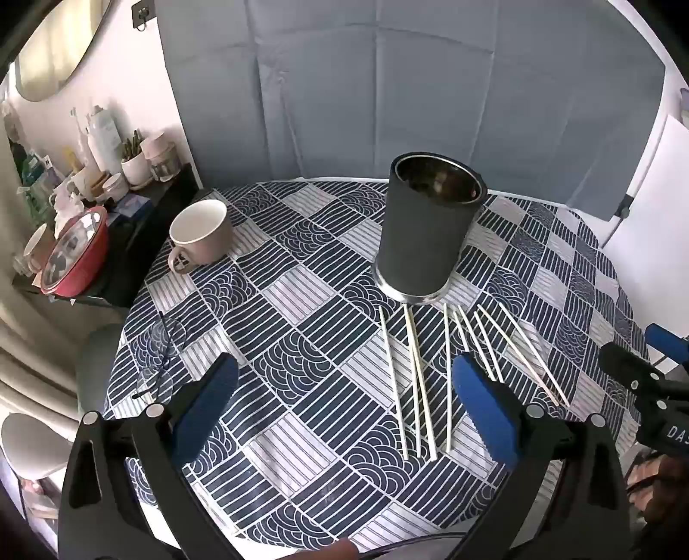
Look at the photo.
The distance of the table seen at <302, 496> from the sticks seen at <416, 409> is about 6 in.
From the camera's viewpoint, the closer of the sticks seen at <416, 409> and the table seen at <302, 496> is the table.
Looking at the spot at pixel <307, 334> and the spot at pixel <557, 266>, the camera sits closer to the spot at pixel <307, 334>.
Between the spot at pixel <500, 392> and the spot at pixel <207, 325>, the one lying at greater depth is the spot at pixel <207, 325>.
Measured point to point, the spot at pixel <500, 392> and the spot at pixel <207, 325> are 14 in apart.
For the spot at pixel <525, 216> versus the spot at pixel <560, 368>, closer to the camera is the spot at pixel <560, 368>.
The photo places the spot at pixel <455, 339> at a depth of 13 in.
The spot at pixel <560, 368> and the spot at pixel <455, 339> sit about 7 in from each other.
